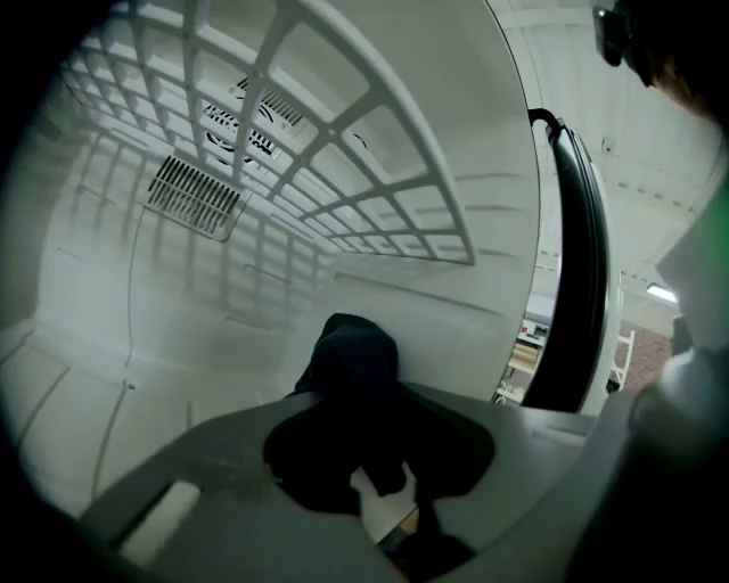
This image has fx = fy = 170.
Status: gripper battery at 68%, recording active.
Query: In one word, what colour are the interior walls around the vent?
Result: White
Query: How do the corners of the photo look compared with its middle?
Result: The corners are much darker than the middle, with heavy black vignetting.
Query: How far into the scene is the cloth at column 355, row 362, counting from the camera? Use a full sentence.
Result: Looking through the camera, the cloth at column 355, row 362 is about 90 millimetres away.
Query: Compute the depth of pixel column 283, row 263 in camera coordinates. Use a full sentence.
Result: From the viewpoint of this photo, pixel column 283, row 263 is 181 millimetres away.
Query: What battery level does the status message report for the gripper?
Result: 68%
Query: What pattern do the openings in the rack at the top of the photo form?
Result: The openings form a grid of roughly rectangular holes.
